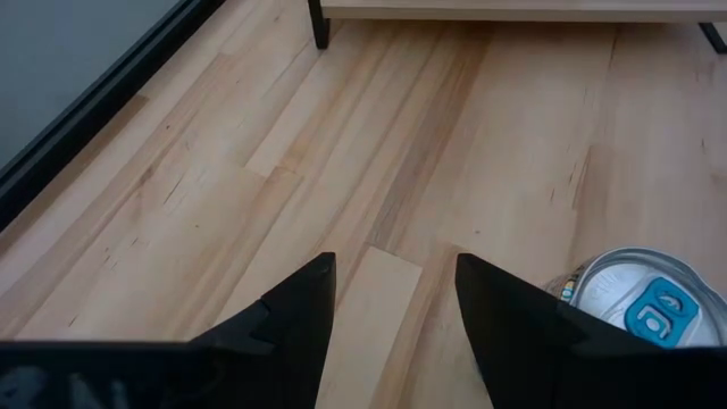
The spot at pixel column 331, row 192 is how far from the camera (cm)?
roughly 28.8 centimetres
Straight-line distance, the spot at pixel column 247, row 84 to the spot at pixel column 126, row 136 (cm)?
roughly 11.1 centimetres
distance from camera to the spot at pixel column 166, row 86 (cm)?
roughly 33.6 centimetres
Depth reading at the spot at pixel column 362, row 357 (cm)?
roughly 23.4 centimetres
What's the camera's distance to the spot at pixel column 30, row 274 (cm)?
roughly 25.5 centimetres
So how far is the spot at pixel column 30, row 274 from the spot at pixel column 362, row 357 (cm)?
roughly 23.9 centimetres
